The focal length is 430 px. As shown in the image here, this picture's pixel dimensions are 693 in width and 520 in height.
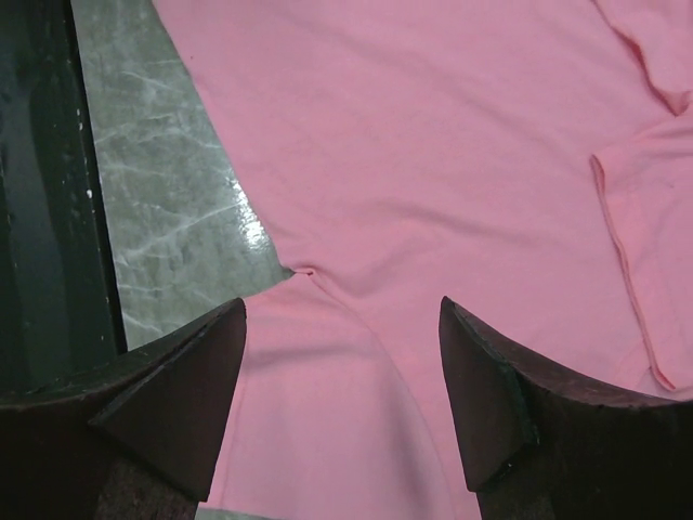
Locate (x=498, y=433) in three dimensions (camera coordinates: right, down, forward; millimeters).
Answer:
(29, 36, 86)

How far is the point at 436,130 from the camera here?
29.7cm

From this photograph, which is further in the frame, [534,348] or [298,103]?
[298,103]

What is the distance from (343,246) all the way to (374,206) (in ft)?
0.115

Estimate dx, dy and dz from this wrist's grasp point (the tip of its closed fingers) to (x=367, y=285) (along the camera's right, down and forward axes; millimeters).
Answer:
(14, 1, 145)

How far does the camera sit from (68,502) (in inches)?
2.48

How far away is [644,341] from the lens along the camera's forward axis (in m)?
0.282

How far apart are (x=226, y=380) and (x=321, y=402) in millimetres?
174

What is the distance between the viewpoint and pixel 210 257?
0.302 metres

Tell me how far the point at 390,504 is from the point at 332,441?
5.6 cm

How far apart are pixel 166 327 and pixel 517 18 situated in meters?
0.331

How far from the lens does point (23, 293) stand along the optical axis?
302 millimetres

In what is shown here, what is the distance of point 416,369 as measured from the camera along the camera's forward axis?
0.944ft

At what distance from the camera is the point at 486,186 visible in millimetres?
292

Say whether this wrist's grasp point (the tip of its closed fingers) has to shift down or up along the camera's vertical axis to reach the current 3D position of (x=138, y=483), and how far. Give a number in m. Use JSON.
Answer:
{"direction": "down", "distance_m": 0.023}

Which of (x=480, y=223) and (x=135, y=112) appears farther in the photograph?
(x=135, y=112)

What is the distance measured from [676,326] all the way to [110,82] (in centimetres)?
43.7

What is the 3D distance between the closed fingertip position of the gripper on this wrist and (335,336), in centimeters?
14.7

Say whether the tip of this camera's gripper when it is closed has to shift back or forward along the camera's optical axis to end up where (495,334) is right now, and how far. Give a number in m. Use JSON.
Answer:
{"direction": "back", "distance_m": 0.039}

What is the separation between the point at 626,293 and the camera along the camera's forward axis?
285 millimetres

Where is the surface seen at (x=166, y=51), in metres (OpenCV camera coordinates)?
(-0.141, -0.155, 0.317)

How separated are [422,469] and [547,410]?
249 mm

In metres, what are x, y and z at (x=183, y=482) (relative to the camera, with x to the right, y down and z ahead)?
(-0.039, 0.051, 0.096)

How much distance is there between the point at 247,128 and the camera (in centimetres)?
30.7
